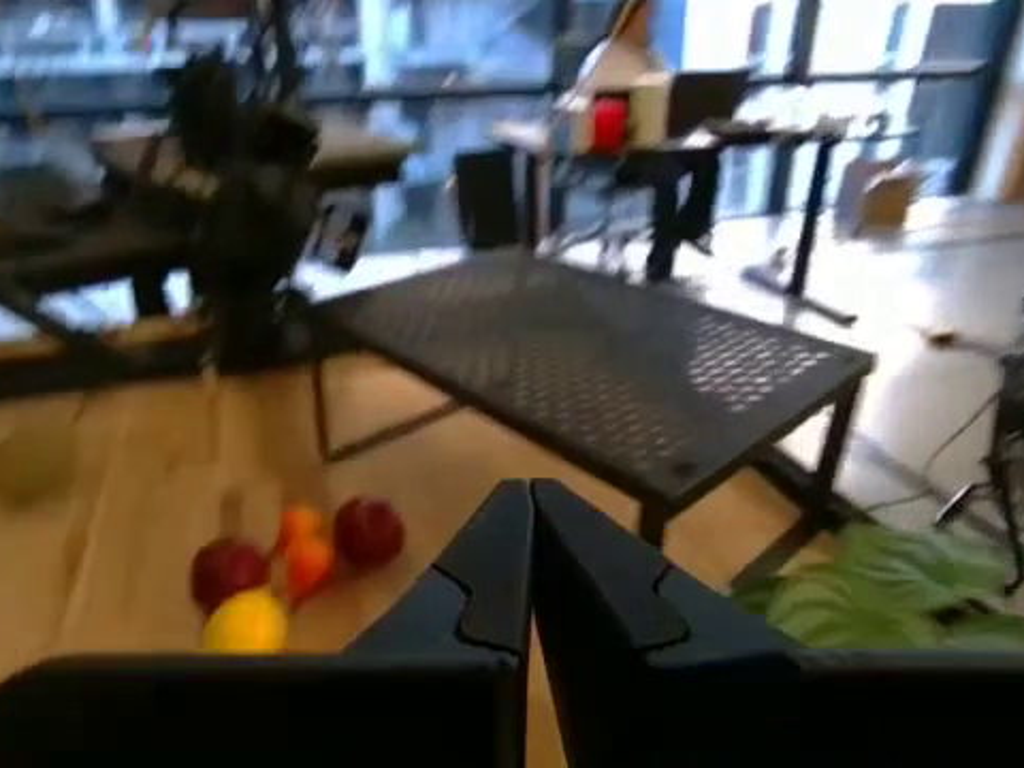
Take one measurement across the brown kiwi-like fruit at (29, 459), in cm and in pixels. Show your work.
Real size ≈ 5.7 cm
Edge pixels: (17, 427), (44, 497)
Size in pixels = √((44 - 17)² + (497 - 427)²) = 75 px
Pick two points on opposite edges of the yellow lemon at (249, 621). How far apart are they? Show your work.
Real size ≈ 4.1 cm
Edge pixels: (208, 621), (286, 621)
Size in pixels = 286 - 208 = 78 px
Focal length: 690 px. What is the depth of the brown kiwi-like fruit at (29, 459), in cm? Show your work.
Depth = focal length × real size / size in pixels = 690 × 5.7 / 75 = 52.4 cm
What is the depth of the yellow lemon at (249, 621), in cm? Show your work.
Depth = focal length × real size / size in pixels = 690 × 4.1 / 78 = 36.3 cm
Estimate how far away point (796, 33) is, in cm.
365.7
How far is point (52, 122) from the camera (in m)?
3.29
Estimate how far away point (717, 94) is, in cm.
274.7
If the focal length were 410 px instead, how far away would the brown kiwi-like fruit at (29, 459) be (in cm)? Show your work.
Depth = focal length × real size / size in pixels = 410 × 5.7 / 75 = 31.2 cm
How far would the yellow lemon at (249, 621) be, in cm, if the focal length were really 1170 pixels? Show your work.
Depth = focal length × real size / size in pixels = 1170 × 4.1 / 78 = 61.5 cm
